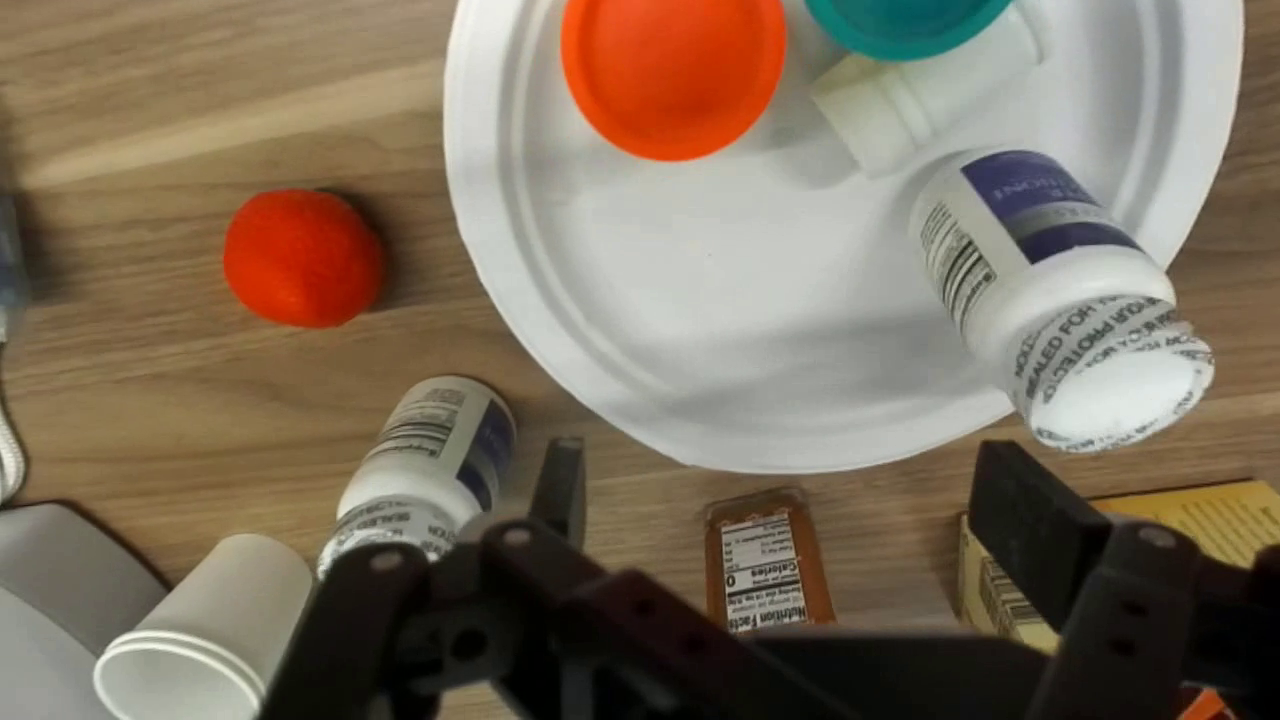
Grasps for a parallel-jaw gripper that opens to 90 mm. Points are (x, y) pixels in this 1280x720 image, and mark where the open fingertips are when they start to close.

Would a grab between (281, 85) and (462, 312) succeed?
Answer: No

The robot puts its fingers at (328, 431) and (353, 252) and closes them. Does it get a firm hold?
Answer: No

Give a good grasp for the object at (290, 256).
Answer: [[237, 157], [398, 321]]

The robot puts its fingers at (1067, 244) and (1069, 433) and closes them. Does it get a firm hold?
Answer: No

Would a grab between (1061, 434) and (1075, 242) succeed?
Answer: No

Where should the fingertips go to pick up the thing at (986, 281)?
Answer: [[920, 357], [1180, 240]]

